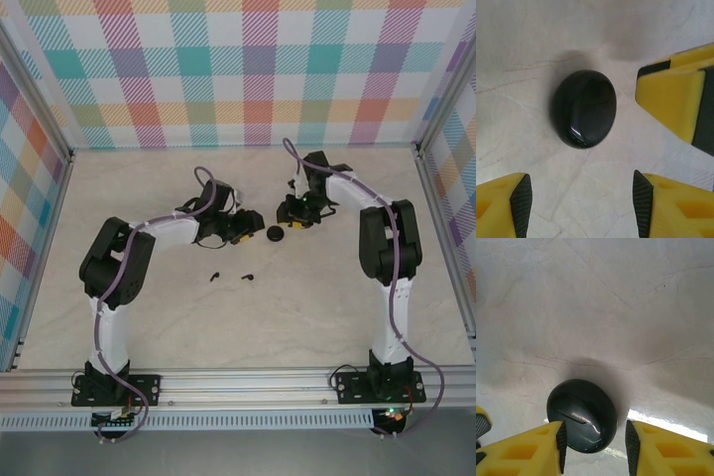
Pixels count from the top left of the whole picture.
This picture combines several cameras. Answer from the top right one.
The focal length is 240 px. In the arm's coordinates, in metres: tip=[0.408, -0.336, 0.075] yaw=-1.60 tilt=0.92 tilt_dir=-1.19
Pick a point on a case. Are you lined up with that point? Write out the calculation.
Case: at (584, 108)
Going straight down, the gripper lands at: (508, 154)
Offset right in the image ≈ 0.037 m
Offset up in the image ≈ 0.022 m
Image right, in the arm's axes = (cos(yaw), sin(yaw)) = (cos(-1.60), sin(-1.60)) = (-0.029, -1.000)
Image up, in the arm's axes = (-sin(yaw), cos(yaw)) = (1.000, -0.029)
Move = offset right × image right + offset up × image up = 0.037 × (-0.029, -1.000) + 0.022 × (1.000, -0.029) = (0.021, -0.038) m
New position = tip + move = (0.408, -0.336) + (0.021, -0.038) = (0.429, -0.374) m
Distance to move = √(0.021² + (-0.038)²) = 0.043 m
Lined up (within 0.02 m)? 0.043 ≥ 0.02, so no
